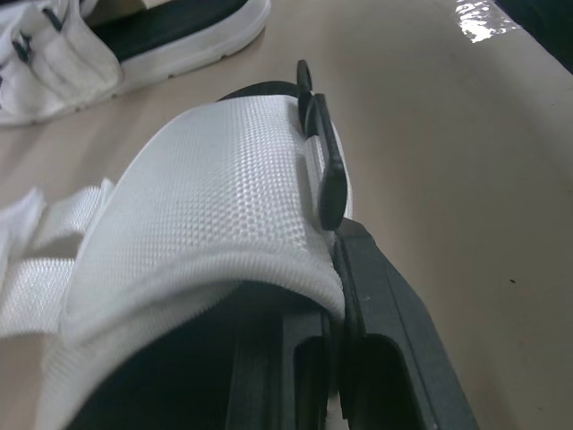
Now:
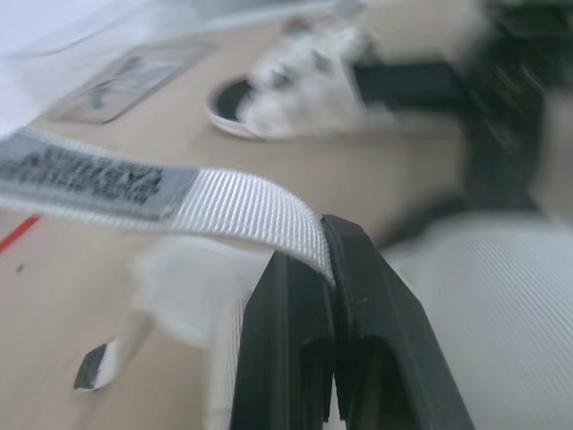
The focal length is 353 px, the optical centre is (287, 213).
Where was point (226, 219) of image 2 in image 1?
moved
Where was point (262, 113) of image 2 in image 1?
[17, 90]
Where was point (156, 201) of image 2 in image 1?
moved
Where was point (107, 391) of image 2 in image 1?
out of view
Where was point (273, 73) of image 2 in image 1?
[11, 43]
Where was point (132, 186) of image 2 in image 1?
moved
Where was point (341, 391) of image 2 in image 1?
on the gripper
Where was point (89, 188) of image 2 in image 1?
out of view
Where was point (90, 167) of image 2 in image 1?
moved
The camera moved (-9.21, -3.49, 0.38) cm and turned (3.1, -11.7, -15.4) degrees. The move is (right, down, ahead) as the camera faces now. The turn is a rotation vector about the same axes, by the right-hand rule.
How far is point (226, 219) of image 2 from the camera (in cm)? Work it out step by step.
In image 1: it moved, so can't triangulate
Depth by eye ≈ 6.5 cm
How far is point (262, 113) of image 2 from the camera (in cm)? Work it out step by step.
In image 1: (17, 90)
Lens distortion: small
Without the rotation = (17, 90) rotated by (-3.1, 11.7, 15.4) degrees = (153, 74)
Parallax in x = 153 − 262 = -109 px
Pixels from centre = 153 − 287 = -134 px
Depth = (focal length × move right − pixels from centre × move ahead) / parallax = (353 × (-9.21) − (-134) × 0.38) / (-109) = (-3251.13 − (-50.92)) / (-109) = -3200.21 / (-109) = 29.4 cm
